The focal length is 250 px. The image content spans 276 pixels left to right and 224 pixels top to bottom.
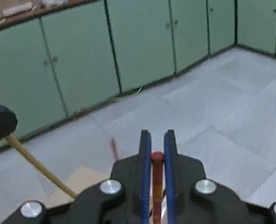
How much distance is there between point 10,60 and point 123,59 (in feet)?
2.529

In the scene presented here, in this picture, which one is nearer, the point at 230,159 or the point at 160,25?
the point at 230,159

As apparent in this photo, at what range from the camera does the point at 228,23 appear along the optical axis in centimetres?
222.3

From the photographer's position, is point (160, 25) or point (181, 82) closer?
point (160, 25)

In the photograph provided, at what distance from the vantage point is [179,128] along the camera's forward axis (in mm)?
1521

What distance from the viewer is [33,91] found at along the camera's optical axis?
58.69 inches

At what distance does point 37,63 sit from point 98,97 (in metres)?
0.510

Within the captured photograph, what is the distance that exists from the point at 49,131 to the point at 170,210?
171.1 cm

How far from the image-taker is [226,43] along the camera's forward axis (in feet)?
7.578

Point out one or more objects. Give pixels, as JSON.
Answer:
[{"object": "wooden handle", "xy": [40, 168]}]

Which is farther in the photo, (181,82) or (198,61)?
(198,61)

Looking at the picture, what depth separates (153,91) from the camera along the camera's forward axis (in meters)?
1.923

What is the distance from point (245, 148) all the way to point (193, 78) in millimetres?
867

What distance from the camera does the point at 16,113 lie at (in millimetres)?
1481

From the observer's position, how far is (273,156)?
1.190 meters

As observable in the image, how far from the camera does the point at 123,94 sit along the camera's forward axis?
75.72 inches

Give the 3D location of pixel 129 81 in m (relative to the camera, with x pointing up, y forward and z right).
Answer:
(0.223, 1.849, -0.062)

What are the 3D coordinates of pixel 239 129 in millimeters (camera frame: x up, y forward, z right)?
(-112, 1423, 595)
